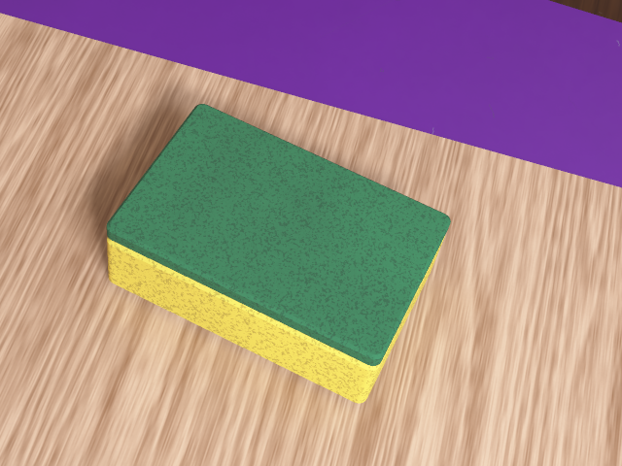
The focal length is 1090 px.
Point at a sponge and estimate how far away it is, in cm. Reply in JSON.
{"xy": [275, 249], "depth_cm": 32.7}
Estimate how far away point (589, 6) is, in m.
1.482
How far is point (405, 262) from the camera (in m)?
0.331
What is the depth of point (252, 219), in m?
0.332
